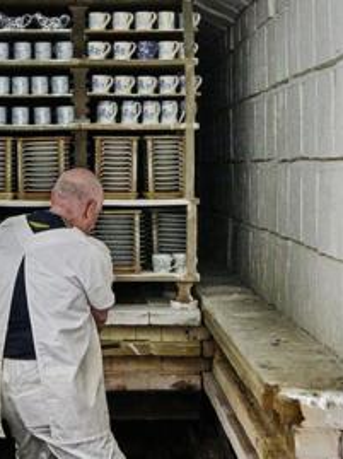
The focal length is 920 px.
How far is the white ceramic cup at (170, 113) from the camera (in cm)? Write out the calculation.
Edge pixels: (160, 112), (184, 112)
True size: about 13.4 cm
Size in pixels = 184 - 160 = 24 px
Distance from the camera = focal length * true size / size in pixels = 920 * 13.4 / 24 = 513.7 cm
